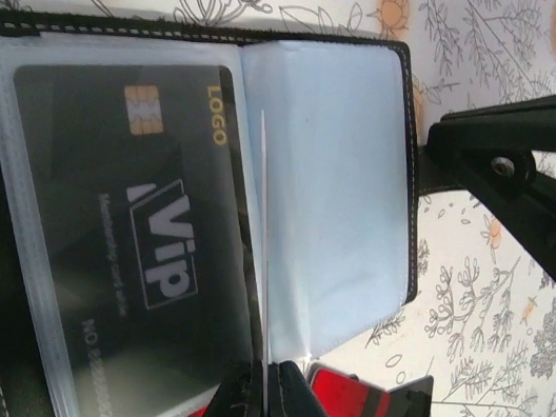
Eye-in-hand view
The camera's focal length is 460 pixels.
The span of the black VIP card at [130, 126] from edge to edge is 49 mm.
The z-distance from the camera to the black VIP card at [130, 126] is 105 mm.
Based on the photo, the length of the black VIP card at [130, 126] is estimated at 86 mm.
